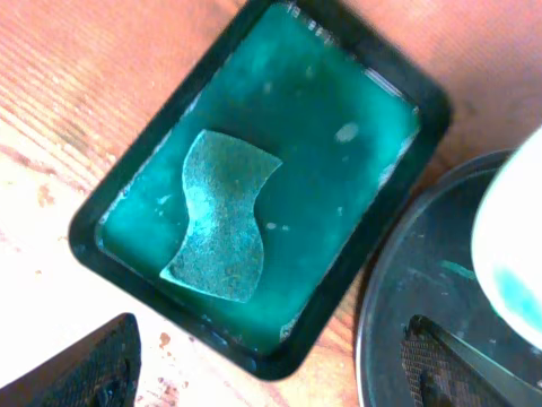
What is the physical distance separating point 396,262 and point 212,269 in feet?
0.521

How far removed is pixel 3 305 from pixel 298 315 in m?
0.217

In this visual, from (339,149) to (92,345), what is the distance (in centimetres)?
27.1

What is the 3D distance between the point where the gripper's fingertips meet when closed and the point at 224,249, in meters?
0.200

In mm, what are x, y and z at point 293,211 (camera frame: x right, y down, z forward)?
(18, 7, 305)

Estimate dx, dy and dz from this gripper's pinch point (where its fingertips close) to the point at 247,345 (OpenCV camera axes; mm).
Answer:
(-18, 79, 197)

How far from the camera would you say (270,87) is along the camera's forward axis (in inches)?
12.05

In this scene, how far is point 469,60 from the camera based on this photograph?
35.2 cm

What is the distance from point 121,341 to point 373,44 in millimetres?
294

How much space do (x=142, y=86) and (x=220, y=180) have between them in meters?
0.094

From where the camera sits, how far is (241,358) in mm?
288

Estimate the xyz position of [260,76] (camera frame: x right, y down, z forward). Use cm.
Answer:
(-0.9, -10.6, 30.5)

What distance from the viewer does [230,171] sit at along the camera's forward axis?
0.969 ft

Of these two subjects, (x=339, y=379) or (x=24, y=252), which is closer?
(x=24, y=252)

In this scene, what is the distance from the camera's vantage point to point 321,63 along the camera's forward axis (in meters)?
0.316

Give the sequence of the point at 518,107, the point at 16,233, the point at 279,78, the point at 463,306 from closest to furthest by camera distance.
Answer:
1. the point at 16,233
2. the point at 279,78
3. the point at 463,306
4. the point at 518,107

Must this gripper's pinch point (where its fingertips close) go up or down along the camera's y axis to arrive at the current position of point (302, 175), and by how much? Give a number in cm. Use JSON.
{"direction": "up", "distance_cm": 5.7}

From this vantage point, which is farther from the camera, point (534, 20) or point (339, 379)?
point (534, 20)

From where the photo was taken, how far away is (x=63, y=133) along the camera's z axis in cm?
27.1

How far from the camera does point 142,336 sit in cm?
27.7

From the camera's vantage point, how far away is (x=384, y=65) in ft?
1.022

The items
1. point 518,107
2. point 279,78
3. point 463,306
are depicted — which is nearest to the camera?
point 279,78

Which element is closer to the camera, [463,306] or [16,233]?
[16,233]

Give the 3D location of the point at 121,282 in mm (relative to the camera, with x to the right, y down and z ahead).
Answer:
(-111, 58, 270)

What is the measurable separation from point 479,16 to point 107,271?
0.409 m

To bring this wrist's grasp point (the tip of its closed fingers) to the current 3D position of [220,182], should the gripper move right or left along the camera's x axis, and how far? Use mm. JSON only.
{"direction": "left", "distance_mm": 39}

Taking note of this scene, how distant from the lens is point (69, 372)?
0.212 feet
